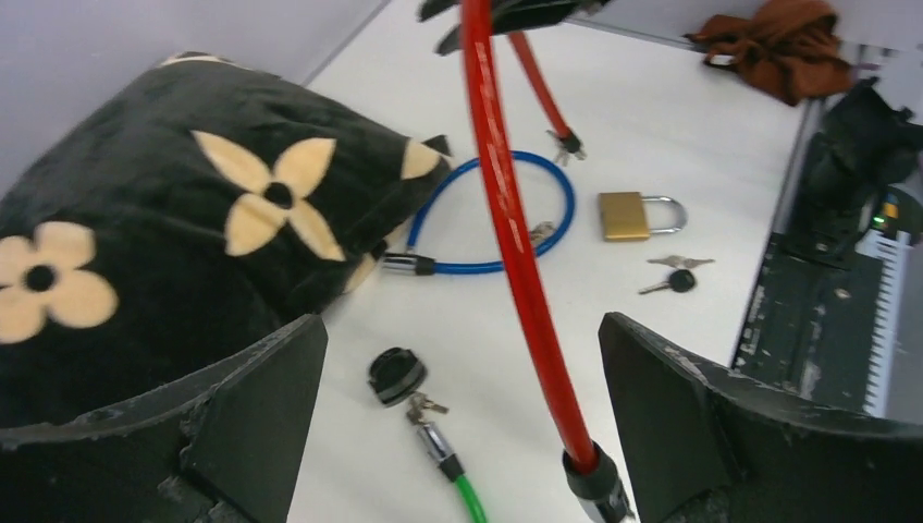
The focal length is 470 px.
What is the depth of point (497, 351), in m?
0.505
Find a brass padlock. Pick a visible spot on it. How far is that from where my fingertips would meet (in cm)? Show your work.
Where the fingertips would meet: at (462, 322), depth ≈ 14.9 cm
Brass padlock: at (626, 228), depth ≈ 55.0 cm
Forward = object depth − fingertip depth = 55.0 − 14.9 = 40.1 cm
Right of the fingertips ≈ 18.6 cm
Down from the fingertips ≈ -5.9 cm
Straight-line distance = √(forward² + right² + down²) = √(40.1² + 18.6² + (-5.9)²) = 44.6 cm
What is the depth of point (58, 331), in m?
0.348
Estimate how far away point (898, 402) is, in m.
0.439
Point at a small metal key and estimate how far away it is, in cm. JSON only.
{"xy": [680, 280], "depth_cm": 52.0}
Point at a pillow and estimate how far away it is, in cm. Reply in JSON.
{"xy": [197, 220], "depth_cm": 41.2}
